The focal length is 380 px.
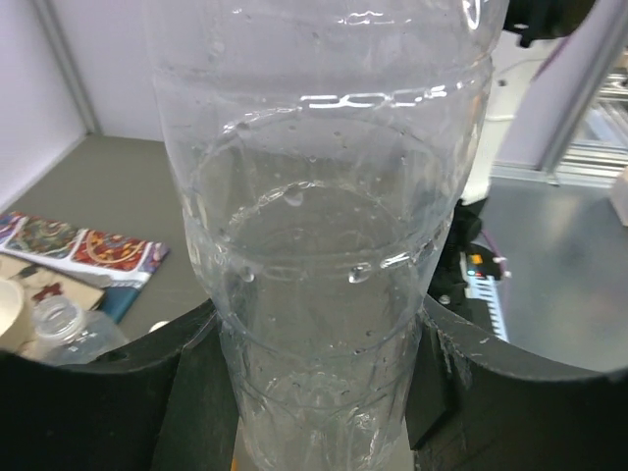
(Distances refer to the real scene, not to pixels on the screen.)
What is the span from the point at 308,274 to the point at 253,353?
0.03m

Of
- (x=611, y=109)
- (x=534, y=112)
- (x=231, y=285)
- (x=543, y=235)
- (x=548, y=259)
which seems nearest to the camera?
(x=231, y=285)

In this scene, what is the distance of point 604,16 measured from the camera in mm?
614

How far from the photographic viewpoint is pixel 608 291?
0.58 m

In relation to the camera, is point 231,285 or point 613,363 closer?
point 231,285

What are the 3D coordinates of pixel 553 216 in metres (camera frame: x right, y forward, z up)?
(0.438, 0.710, 0.037)

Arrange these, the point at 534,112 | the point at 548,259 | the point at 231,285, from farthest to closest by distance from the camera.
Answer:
1. the point at 534,112
2. the point at 548,259
3. the point at 231,285

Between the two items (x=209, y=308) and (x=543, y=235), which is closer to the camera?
(x=209, y=308)

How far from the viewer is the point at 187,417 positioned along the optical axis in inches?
3.29

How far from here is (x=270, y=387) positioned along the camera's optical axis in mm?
113

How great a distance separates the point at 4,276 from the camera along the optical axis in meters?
0.54

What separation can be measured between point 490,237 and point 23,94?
898mm

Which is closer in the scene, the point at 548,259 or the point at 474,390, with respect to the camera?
the point at 474,390

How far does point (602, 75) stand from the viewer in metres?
0.66

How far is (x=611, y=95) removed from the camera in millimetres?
1063

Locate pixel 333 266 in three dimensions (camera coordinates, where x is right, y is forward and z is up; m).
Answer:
(0.003, 0.095, -0.008)

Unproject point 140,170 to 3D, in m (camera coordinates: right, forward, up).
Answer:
(-0.360, 0.771, 0.133)

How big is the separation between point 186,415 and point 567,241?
739 millimetres

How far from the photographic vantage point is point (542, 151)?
2.586 ft

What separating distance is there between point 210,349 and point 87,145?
905 mm

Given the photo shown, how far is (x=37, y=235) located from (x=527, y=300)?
30.52 inches

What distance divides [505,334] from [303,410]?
0.49 meters

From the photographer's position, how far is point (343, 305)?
10.0cm
